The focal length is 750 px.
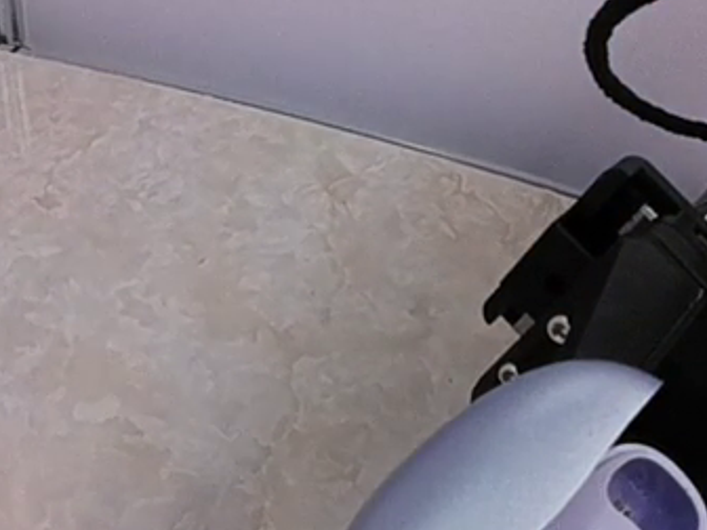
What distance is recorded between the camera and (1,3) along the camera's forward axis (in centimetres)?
70.3

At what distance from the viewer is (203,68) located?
696 mm

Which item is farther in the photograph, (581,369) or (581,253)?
(581,253)

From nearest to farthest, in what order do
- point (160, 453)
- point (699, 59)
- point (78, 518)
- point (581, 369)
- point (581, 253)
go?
point (581, 369)
point (581, 253)
point (78, 518)
point (160, 453)
point (699, 59)

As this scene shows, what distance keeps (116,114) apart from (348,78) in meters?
0.205

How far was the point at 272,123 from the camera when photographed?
0.589 meters

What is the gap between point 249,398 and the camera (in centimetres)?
38.0

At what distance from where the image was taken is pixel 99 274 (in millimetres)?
440

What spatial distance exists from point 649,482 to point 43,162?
51.3 centimetres

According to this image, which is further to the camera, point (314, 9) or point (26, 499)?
point (314, 9)

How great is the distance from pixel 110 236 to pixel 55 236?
0.124 feet

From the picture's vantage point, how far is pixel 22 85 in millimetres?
613

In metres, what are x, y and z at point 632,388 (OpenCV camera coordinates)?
(0.037, 0.016, 0.094)

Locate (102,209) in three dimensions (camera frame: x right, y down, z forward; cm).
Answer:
(-17.1, -3.9, 48.8)

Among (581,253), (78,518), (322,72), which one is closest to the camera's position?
(581,253)

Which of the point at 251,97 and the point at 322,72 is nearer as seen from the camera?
the point at 322,72

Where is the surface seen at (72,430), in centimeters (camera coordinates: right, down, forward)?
(-14.4, 8.0, 35.4)

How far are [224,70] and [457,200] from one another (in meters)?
0.291

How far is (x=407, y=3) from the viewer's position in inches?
23.22

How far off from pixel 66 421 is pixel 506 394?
1.038 ft

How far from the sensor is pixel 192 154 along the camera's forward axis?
1.786 feet

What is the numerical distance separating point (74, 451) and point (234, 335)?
0.112 m

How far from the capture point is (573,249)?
6.60 inches
